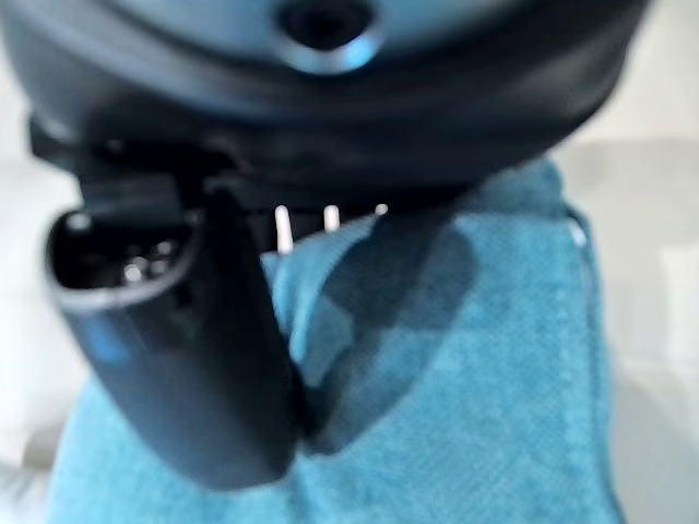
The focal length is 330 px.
Tell me the distance from the viewpoint to pixel (252, 502).
=> Looks like 8.2 cm.
How long would a straight line from pixel (416, 317) to pixel (426, 235) be?
=> 2.2 cm or so.
Tell me the distance between the camera and pixel (416, 317).
=> Looks like 8.7 cm.
Could you estimate how far pixel (426, 235) is from the camera?
=> The camera is 9.0 cm from pixel (426, 235).
Guess how far pixel (510, 179) is from the lens.
=> 8.8 cm.
